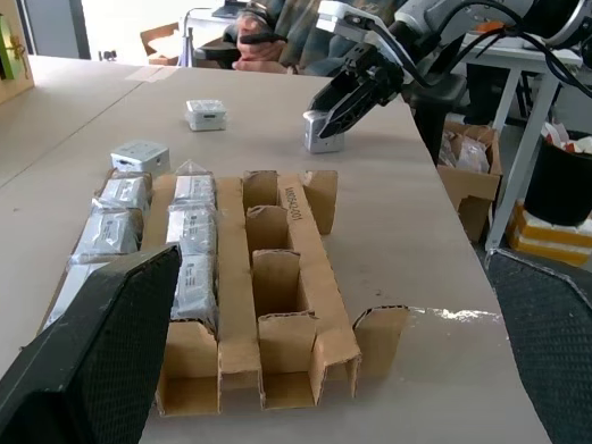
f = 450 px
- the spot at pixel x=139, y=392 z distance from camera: 7.6 centimetres.
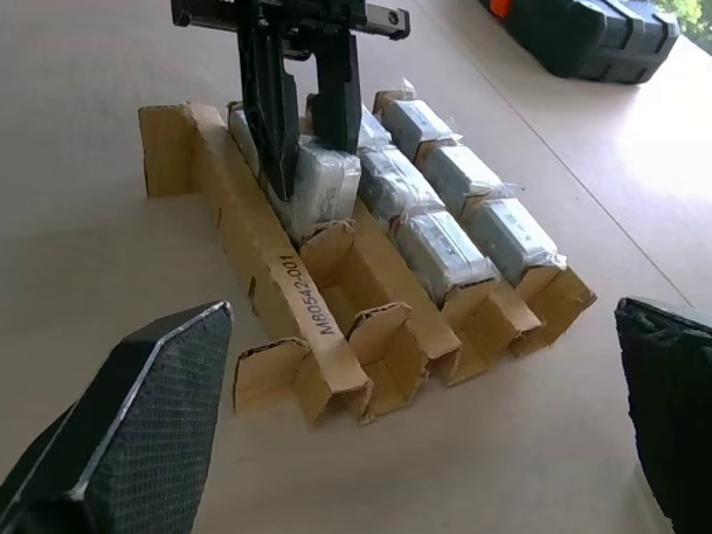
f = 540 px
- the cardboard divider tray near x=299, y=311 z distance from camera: 21.3 centimetres.
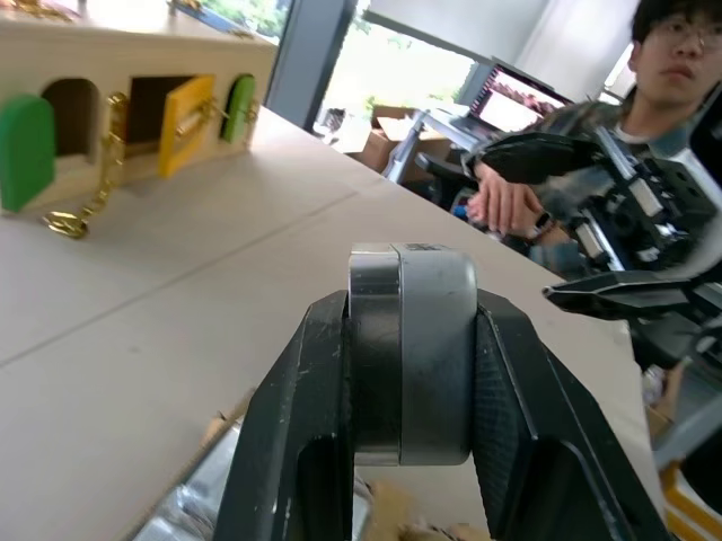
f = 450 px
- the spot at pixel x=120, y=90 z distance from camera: 32.5 centimetres.
